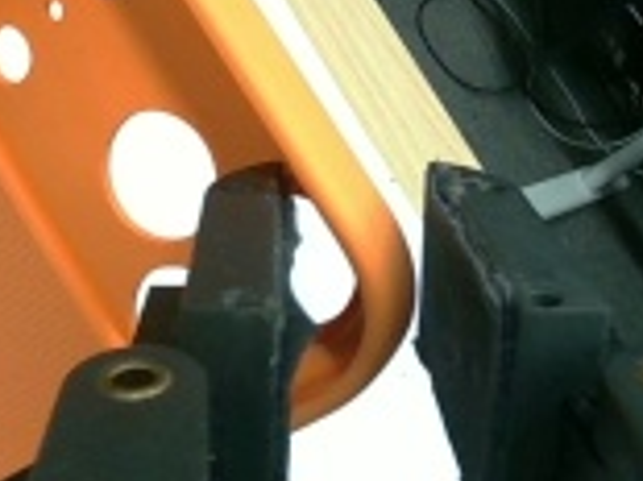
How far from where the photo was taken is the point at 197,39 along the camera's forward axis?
109mm

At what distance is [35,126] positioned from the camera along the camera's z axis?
12.0 cm

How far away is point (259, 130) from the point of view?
11.2 centimetres

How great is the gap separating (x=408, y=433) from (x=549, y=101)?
163.0cm

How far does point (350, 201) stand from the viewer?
4.12 inches

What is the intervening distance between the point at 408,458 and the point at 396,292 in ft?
0.841

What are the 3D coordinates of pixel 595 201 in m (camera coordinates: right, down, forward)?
(0.534, -0.080, 1.792)

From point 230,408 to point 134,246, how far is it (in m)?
0.052

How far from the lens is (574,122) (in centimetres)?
188.5

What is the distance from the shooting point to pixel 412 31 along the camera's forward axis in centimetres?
172.5

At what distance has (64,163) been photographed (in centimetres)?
12.0

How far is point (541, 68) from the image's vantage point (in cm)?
192.7

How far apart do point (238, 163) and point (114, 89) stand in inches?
0.74

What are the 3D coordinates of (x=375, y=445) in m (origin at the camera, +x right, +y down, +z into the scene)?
(0.020, 0.076, 0.342)

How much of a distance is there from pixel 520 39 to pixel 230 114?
76.11 inches

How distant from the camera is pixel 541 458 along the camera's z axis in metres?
0.079

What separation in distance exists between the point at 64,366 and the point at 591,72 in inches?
79.99

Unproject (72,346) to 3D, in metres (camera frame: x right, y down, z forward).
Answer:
(-0.036, 0.015, 0.129)
